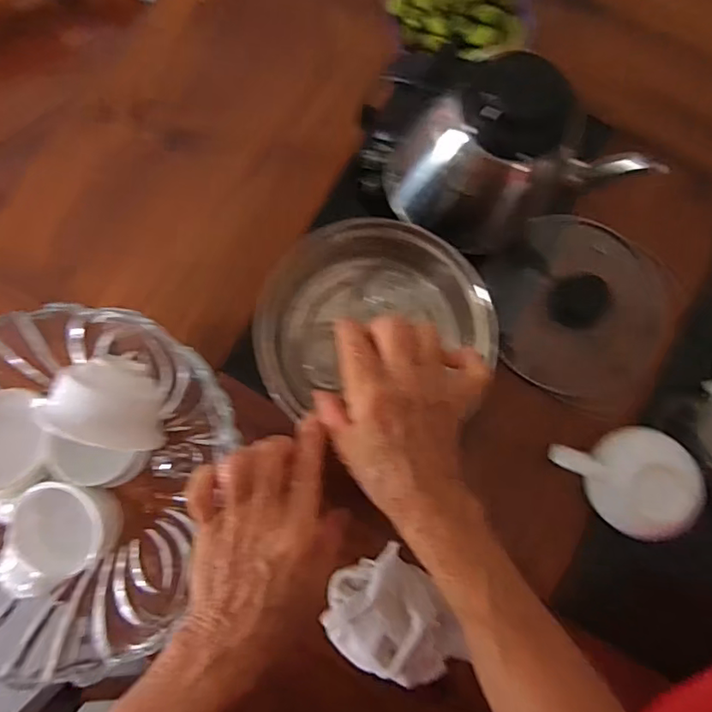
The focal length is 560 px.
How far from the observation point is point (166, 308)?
18.69 inches

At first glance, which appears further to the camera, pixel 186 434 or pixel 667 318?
pixel 667 318

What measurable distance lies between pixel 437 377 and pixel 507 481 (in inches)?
7.46

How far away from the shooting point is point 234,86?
18.95 inches

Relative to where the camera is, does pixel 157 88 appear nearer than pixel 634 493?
No

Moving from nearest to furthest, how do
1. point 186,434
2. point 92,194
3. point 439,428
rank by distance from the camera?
point 439,428, point 186,434, point 92,194

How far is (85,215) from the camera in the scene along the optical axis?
1.565 ft

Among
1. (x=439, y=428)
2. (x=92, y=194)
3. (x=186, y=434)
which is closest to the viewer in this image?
(x=439, y=428)

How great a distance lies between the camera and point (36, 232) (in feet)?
1.55

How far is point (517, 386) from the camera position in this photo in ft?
1.61

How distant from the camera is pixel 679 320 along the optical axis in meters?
0.49

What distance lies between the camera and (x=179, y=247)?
0.48 metres

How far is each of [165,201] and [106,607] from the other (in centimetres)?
32.1

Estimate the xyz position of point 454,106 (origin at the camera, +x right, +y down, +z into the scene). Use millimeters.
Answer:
(65, -166, 365)

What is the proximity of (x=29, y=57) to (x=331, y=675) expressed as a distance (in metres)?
1.00

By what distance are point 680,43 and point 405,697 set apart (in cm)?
62.1

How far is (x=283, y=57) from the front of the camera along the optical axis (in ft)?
1.60

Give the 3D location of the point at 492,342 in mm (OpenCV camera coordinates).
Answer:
(96, -11, 402)

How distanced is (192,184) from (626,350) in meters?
0.40

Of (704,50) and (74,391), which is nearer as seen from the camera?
(74,391)

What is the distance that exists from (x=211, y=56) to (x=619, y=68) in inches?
15.93

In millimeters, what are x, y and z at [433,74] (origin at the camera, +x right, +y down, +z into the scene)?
(51, -188, 363)

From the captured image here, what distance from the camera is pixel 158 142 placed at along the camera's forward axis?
18.90 inches
